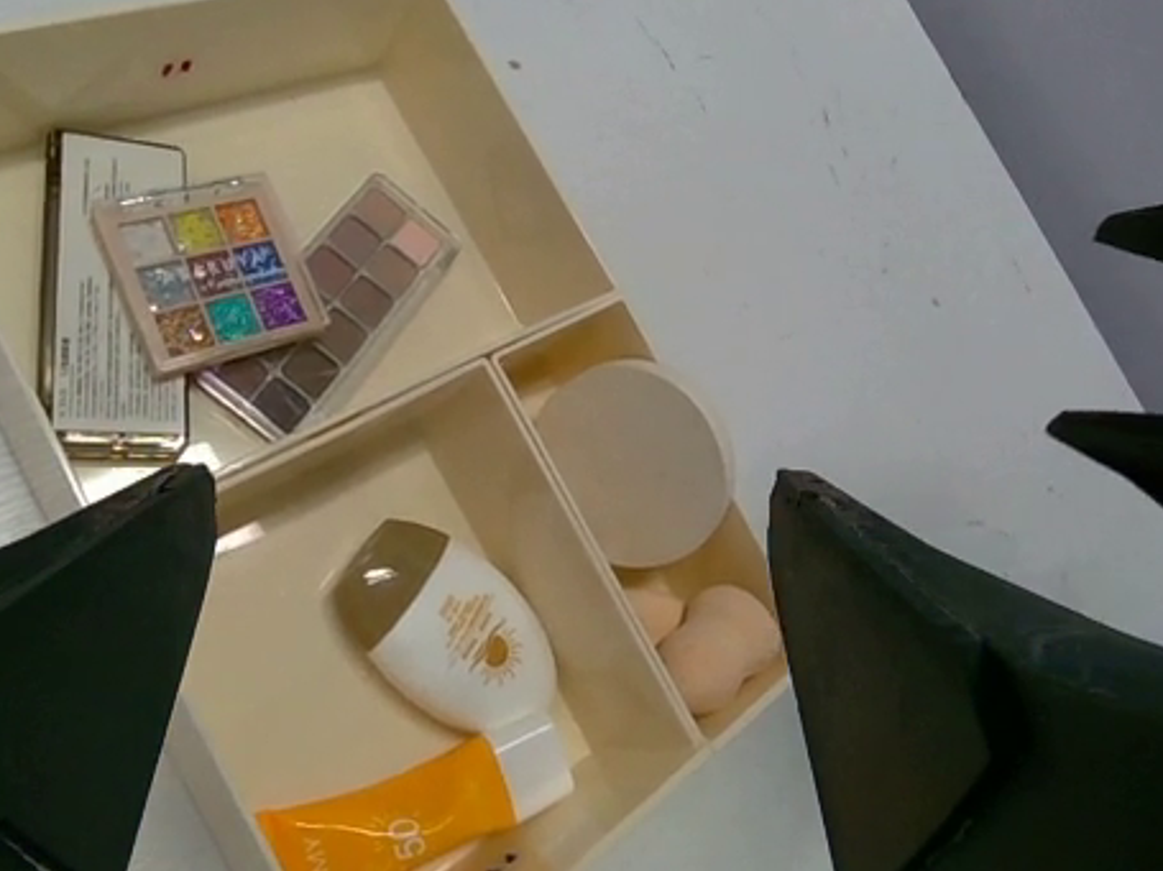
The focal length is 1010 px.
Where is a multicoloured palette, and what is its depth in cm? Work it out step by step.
Pixel: (203, 274)
Endpoints: (184, 189), (235, 358)
Apparent size = √((235 - 184)² + (358 - 189)²) = 177 px
Physical size ≈ 7.2 cm
Depth = focal length × physical size / apparent size = 1010 × 7.2 / 177 = 41.1 cm
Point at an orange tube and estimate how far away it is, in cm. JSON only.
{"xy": [384, 836], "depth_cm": 34.3}
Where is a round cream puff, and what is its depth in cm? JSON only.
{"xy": [635, 461], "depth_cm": 41.3}
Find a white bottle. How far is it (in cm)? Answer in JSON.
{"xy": [446, 629], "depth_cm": 37.5}
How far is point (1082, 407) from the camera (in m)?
0.68
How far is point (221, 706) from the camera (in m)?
0.35
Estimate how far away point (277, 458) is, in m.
0.33
